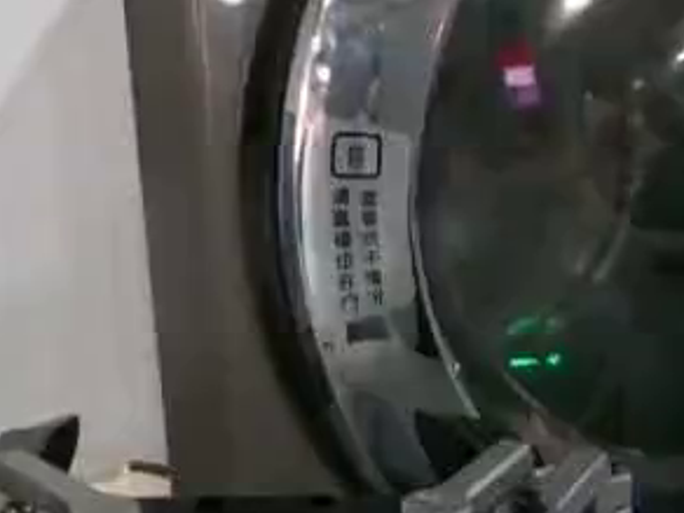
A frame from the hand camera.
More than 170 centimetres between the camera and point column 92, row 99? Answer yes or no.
no
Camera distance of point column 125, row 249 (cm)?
About 124.2 centimetres.
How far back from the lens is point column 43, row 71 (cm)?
I'd say 119.0 centimetres.
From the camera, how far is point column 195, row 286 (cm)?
48.6 centimetres from the camera.
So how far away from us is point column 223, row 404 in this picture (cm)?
About 49.0 centimetres.
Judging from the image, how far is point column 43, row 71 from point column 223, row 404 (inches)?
~35.4 inches
